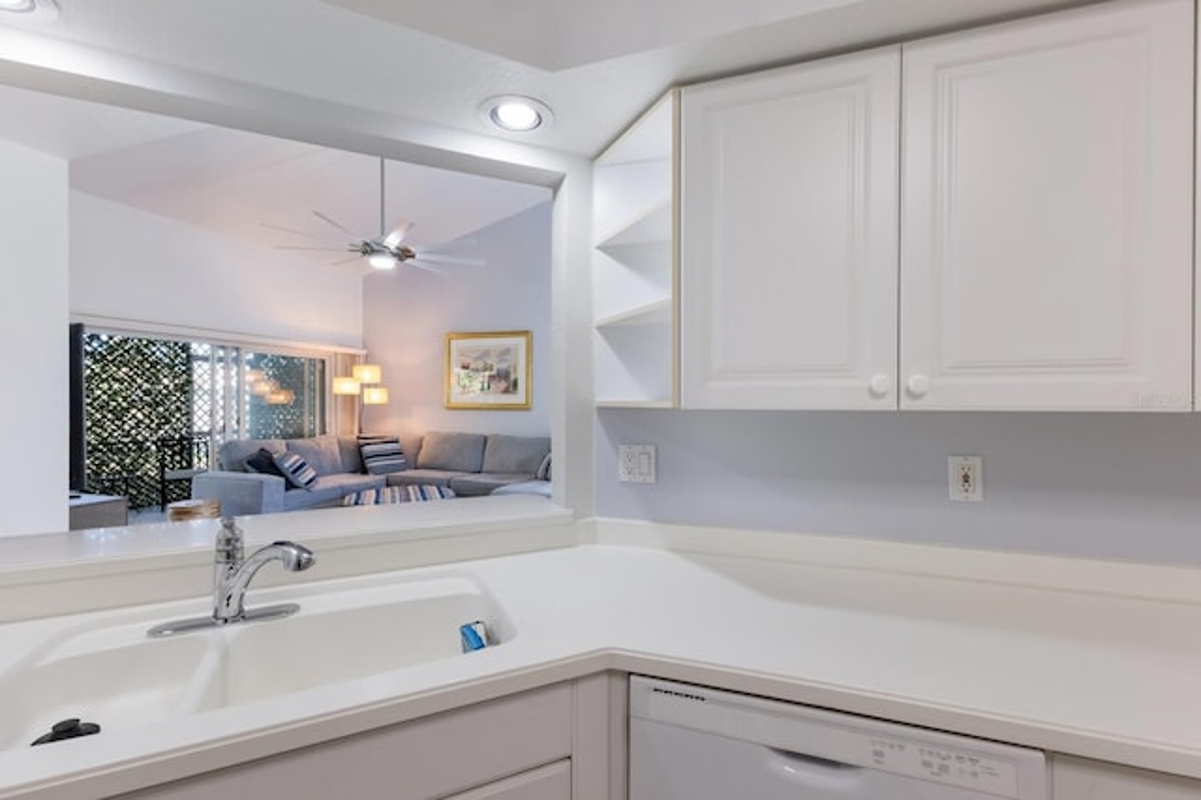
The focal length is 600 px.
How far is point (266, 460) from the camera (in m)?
5.13
